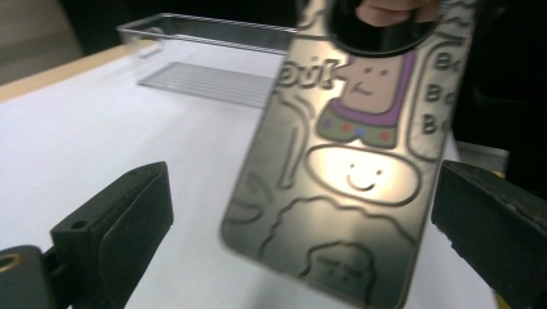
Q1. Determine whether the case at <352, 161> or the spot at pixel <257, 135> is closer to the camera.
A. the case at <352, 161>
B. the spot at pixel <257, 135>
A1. A

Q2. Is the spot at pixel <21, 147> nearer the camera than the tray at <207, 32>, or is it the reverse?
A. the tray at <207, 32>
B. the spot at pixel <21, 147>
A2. B

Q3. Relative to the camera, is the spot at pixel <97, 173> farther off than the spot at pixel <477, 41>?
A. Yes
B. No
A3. A

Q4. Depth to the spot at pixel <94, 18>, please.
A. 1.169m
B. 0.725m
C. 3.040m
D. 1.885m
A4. A

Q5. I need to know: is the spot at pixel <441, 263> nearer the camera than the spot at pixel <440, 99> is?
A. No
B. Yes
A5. A

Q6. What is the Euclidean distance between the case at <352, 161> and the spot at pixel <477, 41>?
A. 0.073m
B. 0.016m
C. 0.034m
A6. A

